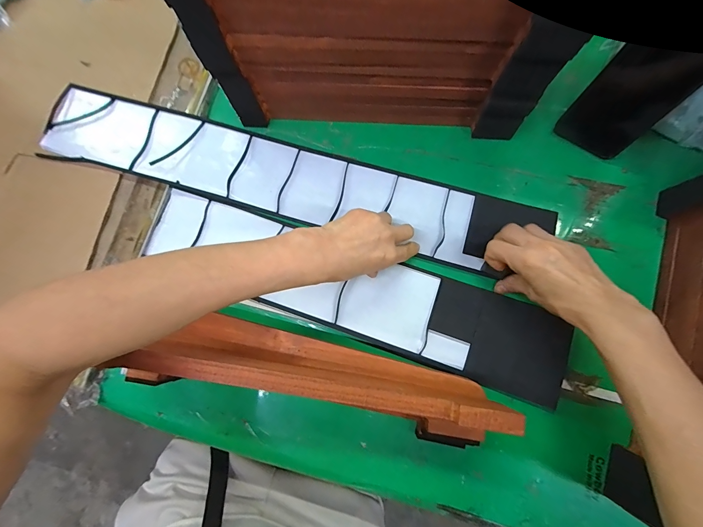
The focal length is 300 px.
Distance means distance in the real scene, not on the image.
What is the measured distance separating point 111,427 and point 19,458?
44.55 inches

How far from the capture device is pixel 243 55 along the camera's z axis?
0.308m

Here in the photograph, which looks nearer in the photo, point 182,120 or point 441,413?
point 441,413

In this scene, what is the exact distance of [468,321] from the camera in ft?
1.110

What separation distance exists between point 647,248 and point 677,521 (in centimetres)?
28.7

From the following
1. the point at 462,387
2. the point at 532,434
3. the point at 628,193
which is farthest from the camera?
the point at 628,193

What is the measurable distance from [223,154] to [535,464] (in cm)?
49.6

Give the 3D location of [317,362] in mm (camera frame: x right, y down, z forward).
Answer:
(-33, 96, 295)

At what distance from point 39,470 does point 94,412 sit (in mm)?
222

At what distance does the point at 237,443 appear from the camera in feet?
1.084

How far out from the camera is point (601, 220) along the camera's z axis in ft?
1.188

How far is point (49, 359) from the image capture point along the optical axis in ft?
0.528

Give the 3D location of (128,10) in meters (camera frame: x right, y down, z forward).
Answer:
(-0.316, -0.358, 0.432)

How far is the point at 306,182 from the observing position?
0.380m

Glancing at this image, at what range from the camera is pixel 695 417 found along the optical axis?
0.188 meters

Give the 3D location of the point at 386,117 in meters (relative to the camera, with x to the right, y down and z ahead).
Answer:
(0.045, -0.188, 0.391)

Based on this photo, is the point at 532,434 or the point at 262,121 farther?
the point at 262,121

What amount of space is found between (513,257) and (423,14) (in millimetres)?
224

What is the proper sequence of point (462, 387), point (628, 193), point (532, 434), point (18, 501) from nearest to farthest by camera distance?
point (462, 387) < point (532, 434) < point (628, 193) < point (18, 501)

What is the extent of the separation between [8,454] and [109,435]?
1.144m

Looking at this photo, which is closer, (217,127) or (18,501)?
(217,127)

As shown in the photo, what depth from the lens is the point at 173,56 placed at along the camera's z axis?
428 millimetres

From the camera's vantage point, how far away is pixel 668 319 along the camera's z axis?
32.1cm
